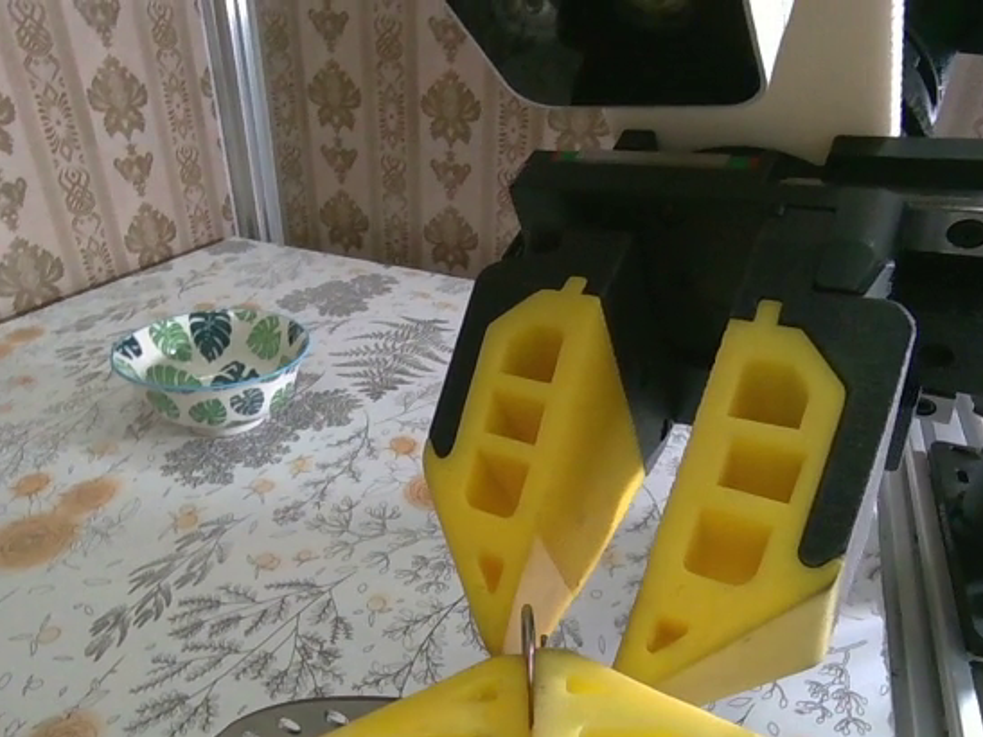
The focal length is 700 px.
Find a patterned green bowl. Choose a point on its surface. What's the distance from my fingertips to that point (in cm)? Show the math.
Where the fingertips would meet: at (533, 688), depth: about 9.4 cm
Patterned green bowl: at (216, 369), depth: about 50.8 cm
Ahead = object depth - fingertip depth = 50.8 - 9.4 = 41.4 cm
Right of the fingertips: about -22.3 cm
Down from the fingertips: about -8.0 cm
Straight-line distance = sqrt(ahead^2 + right^2 + down^2) = sqrt(41.4^2 + (-22.3)^2 + (-8.0)^2) = 47.7 cm
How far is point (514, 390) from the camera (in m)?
0.121
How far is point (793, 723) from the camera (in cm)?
29.9
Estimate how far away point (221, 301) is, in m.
0.660
